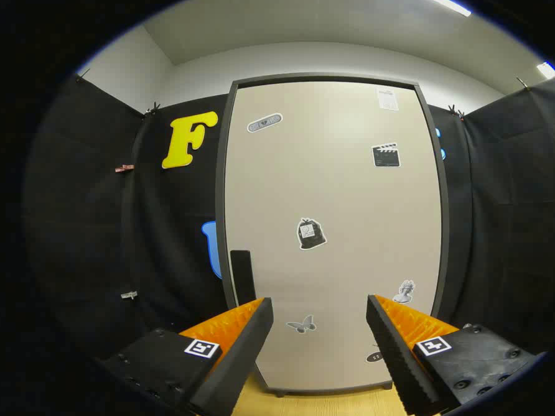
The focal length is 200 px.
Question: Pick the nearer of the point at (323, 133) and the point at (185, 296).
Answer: The point at (323, 133) is closest.

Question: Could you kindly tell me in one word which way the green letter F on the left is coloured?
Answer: Yellow

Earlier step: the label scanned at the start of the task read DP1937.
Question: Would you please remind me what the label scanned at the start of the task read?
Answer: The label scanned at the start of the task read DP1937.

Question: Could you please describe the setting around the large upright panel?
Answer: It stands in an indoor space enclosed by black curtains, beneath a pale ceiling.

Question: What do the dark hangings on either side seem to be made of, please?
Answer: Black fabric

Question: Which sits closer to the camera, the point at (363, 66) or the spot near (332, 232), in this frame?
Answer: That's the spot near (332, 232).

